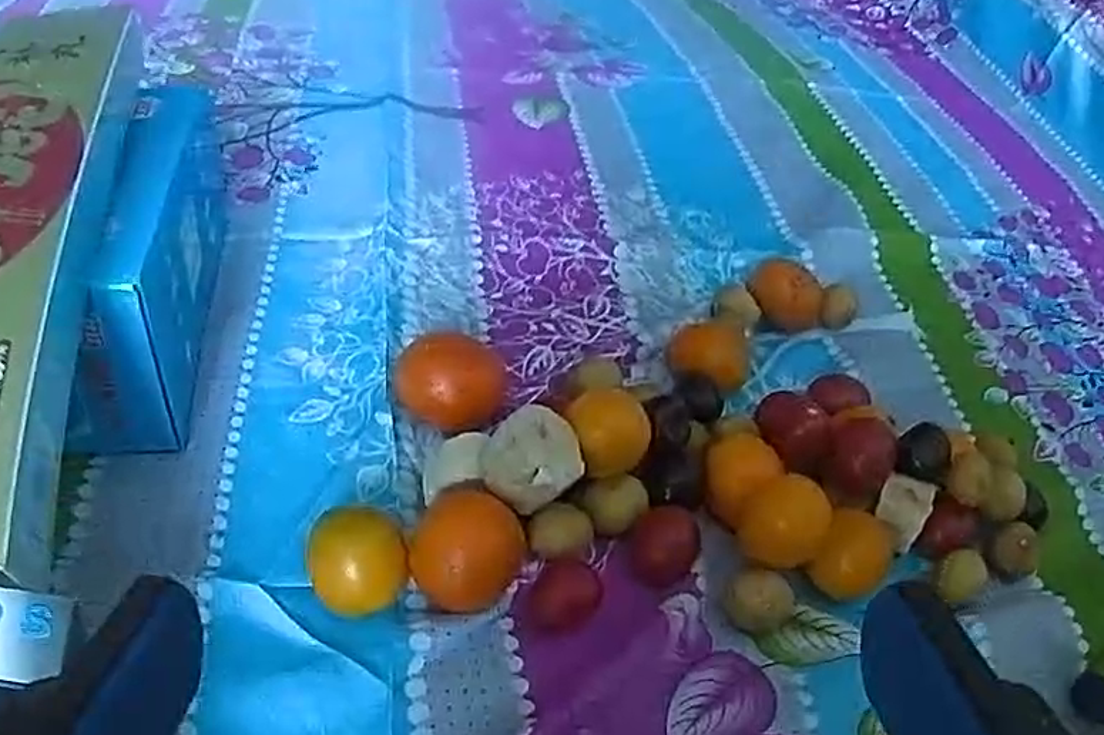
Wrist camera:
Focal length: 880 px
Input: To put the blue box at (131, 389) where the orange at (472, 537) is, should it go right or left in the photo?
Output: Right.
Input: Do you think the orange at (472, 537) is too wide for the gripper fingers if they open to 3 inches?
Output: No.
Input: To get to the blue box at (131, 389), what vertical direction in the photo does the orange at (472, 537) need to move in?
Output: Up.
